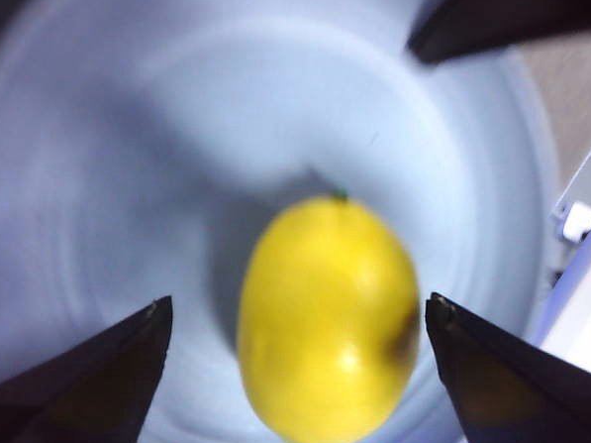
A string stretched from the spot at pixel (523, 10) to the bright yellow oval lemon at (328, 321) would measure 11.0 centimetres.
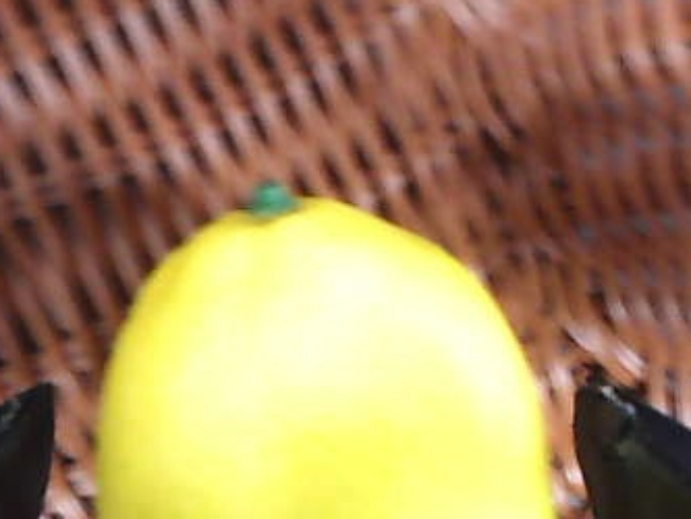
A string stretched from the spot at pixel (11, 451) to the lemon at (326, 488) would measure 3.9 centimetres.
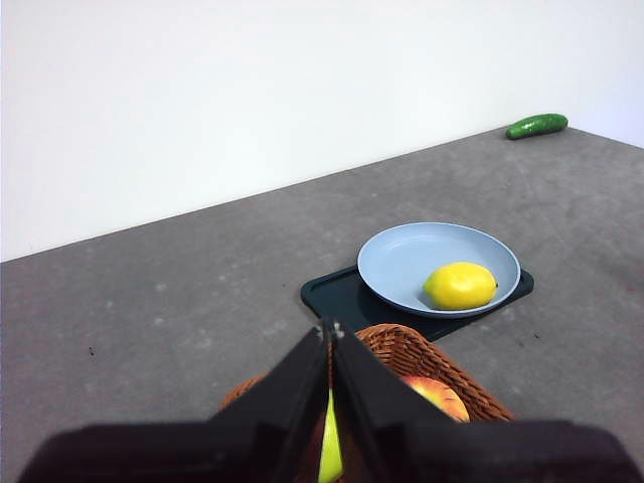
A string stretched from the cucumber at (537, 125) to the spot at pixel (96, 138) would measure 86.2 centimetres.
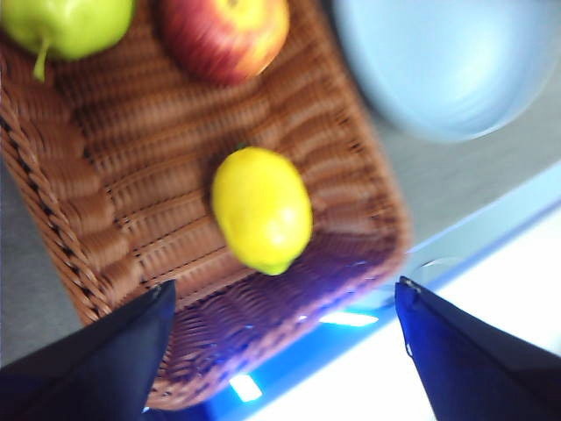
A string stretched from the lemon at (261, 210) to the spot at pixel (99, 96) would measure 12.7 centimetres.
